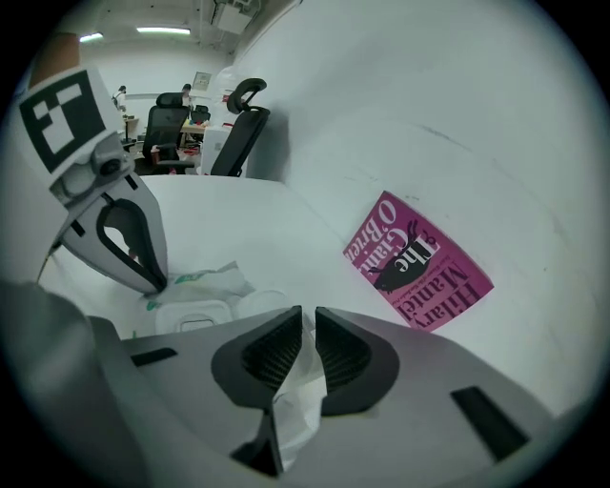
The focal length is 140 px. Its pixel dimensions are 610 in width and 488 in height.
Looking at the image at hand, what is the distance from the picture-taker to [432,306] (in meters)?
0.194

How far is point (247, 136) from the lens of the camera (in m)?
0.465

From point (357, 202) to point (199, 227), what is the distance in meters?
0.349

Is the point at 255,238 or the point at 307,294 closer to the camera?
the point at 307,294

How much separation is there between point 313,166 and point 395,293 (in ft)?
1.357

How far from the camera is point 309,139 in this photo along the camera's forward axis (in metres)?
0.425

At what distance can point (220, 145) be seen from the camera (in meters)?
0.919

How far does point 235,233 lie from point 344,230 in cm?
25.8

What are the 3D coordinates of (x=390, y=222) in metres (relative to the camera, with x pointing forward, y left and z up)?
(0.237, -0.149, 0.034)

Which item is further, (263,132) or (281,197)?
(263,132)

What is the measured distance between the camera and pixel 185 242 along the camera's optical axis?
0.692ft

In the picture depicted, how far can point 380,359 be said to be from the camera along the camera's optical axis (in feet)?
0.178

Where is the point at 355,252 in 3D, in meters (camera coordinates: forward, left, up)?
(0.302, -0.103, -0.023)

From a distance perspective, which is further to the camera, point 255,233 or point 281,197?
point 281,197

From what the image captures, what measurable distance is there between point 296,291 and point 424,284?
22.1 cm

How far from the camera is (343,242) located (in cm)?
36.8

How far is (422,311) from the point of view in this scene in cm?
20.8

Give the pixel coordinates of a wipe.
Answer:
(297, 395)
